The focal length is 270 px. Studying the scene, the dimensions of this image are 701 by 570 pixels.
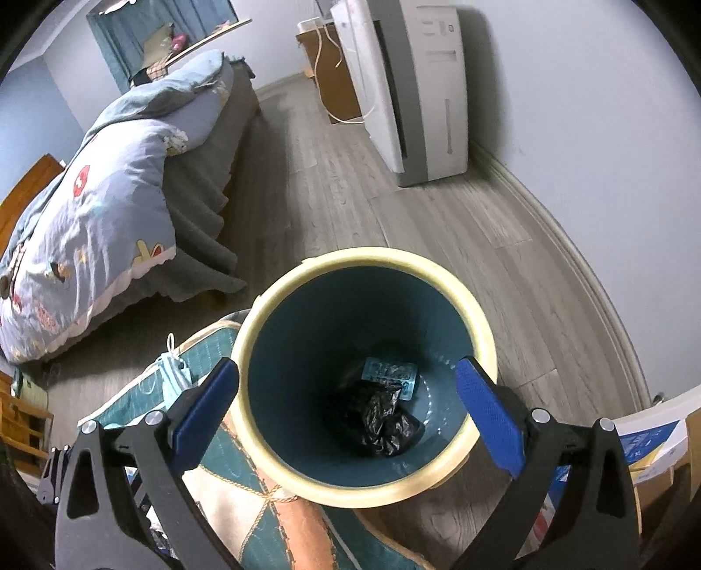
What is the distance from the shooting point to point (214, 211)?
26.01 inches

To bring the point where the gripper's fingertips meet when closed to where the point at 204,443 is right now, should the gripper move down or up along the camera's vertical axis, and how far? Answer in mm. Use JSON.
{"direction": "down", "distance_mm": 17}

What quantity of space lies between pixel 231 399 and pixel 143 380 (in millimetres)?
365

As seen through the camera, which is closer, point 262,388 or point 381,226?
point 262,388

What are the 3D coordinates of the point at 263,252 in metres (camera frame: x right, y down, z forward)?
(-0.241, -0.100, 0.746)

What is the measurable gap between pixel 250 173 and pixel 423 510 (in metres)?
1.28

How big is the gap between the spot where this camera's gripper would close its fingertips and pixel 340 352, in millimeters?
320

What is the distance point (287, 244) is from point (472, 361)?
0.69m

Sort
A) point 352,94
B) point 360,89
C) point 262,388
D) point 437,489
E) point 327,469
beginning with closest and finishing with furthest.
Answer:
point 327,469 < point 262,388 < point 437,489 < point 360,89 < point 352,94

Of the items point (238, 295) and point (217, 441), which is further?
point (238, 295)

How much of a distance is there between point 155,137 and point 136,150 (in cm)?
4.2

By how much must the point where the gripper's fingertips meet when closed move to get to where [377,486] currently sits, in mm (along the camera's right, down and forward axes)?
(24, 127, 47)

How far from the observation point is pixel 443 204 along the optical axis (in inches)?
26.76

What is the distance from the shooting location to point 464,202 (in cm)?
66.4

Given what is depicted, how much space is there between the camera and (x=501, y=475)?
0.32 meters

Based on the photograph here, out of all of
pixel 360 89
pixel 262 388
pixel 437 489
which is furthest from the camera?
pixel 360 89

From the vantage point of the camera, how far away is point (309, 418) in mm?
362

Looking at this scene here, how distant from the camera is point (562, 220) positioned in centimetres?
44.1

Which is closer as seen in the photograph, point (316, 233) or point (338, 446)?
point (338, 446)

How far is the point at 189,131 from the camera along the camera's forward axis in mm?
530

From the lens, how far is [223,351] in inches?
12.13

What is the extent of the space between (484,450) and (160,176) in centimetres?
73.3

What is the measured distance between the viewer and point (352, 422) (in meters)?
0.40

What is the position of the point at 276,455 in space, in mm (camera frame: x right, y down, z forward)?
(-66, 157, 210)

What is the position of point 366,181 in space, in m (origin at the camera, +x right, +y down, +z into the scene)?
(0.061, -0.335, 0.811)

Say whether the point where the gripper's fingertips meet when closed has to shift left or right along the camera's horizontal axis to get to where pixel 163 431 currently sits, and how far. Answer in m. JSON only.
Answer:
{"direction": "left", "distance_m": 0.056}

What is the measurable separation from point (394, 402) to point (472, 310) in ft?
0.80
